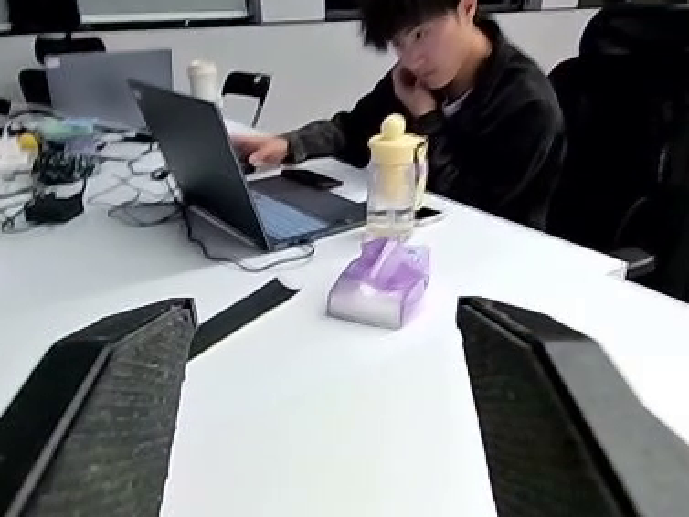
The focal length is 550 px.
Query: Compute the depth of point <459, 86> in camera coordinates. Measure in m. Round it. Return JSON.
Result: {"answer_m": 1.06}
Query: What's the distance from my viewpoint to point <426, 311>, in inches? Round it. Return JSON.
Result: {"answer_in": 26}
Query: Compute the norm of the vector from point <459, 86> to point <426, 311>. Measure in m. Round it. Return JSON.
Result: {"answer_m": 0.56}
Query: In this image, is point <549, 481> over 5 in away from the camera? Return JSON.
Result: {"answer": false}
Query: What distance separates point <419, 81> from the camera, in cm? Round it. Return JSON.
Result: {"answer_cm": 106}
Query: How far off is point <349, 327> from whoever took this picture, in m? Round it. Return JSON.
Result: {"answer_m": 0.63}
